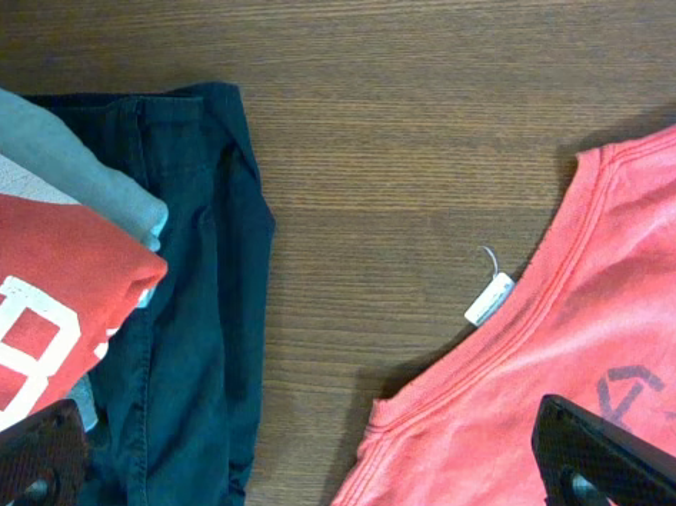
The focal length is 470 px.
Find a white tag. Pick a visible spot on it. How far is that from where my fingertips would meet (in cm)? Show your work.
Where the fingertips would meet: at (309, 422), depth ≈ 9.5 cm
White tag: at (493, 295), depth ≈ 25.3 cm
Ahead = object depth - fingertip depth = 25.3 - 9.5 = 15.8 cm
Right of the fingertips ≈ 9.9 cm
Down from the fingertips ≈ -1.4 cm
Distance = √(ahead² + right² + down²) = √(15.8² + 9.9² + (-1.4)²) = 18.7 cm
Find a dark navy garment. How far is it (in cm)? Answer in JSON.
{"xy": [176, 376], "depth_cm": 22.3}
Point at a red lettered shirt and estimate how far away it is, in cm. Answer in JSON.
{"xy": [623, 330], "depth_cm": 24.3}
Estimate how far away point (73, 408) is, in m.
0.091
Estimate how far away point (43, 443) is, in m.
0.080
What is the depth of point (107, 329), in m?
0.185
